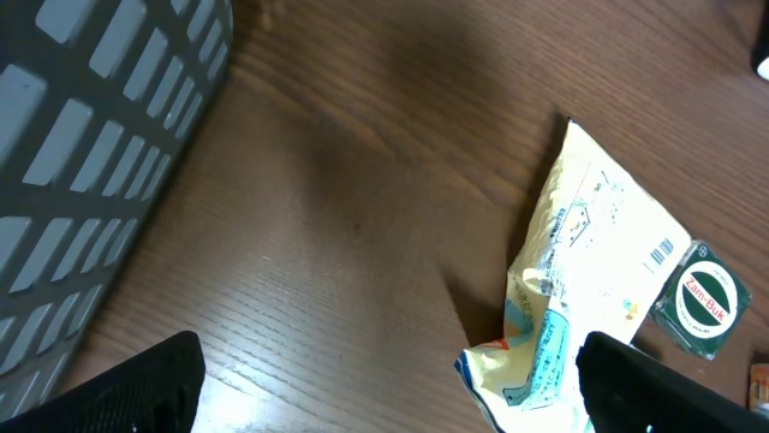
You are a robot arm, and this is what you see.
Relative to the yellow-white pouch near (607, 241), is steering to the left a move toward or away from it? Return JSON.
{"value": "away from"}

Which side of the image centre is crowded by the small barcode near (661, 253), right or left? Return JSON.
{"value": "right"}

